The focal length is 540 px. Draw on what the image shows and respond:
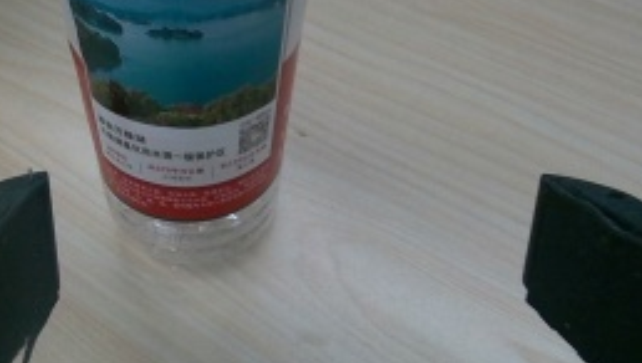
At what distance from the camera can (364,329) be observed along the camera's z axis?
191 millimetres

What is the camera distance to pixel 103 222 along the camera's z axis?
0.197 meters

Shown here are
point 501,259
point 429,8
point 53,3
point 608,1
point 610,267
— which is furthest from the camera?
point 608,1

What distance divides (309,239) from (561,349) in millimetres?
93

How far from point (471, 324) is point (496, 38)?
16.1cm

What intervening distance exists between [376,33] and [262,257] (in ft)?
0.468

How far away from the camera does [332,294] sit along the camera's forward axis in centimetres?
19.6

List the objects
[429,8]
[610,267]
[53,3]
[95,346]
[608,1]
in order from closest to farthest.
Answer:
[610,267] < [95,346] < [53,3] < [429,8] < [608,1]

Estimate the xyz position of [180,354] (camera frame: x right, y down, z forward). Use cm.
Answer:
(-4.6, 5.7, 17.5)

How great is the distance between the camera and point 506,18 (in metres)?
0.305

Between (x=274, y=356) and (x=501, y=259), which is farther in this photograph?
(x=501, y=259)

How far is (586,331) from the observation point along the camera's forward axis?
8.8 centimetres

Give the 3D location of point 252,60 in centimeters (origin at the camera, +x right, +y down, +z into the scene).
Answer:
(-1.5, -2.7, 11.9)

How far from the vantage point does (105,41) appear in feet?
0.356

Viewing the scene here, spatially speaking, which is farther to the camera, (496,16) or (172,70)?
(496,16)

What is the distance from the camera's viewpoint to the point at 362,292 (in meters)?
0.199

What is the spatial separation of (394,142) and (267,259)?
80mm

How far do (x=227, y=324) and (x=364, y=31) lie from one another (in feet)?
0.556

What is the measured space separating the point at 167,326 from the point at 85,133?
0.094 meters

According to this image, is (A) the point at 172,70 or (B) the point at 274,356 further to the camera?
(B) the point at 274,356

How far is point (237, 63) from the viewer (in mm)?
117

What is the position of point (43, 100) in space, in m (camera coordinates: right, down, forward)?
(-0.123, -0.036, 0.224)

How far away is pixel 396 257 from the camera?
0.209 metres
